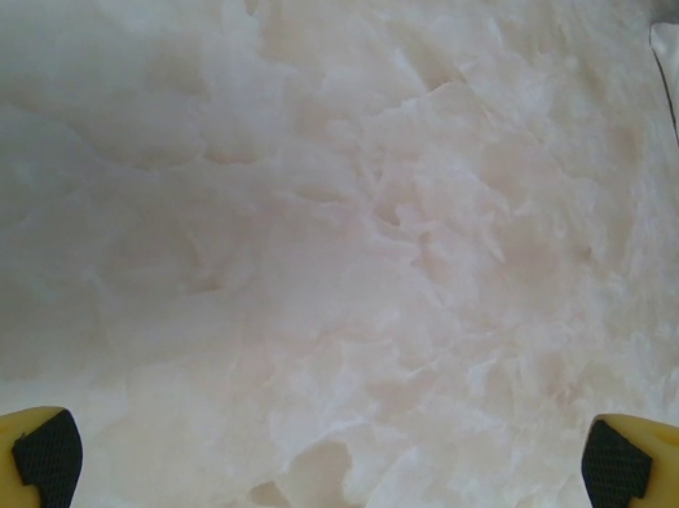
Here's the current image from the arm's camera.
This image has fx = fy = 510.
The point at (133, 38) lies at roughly 164 mm from the camera.
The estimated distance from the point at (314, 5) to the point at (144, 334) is 151 mm.
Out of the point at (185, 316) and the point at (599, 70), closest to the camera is the point at (185, 316).
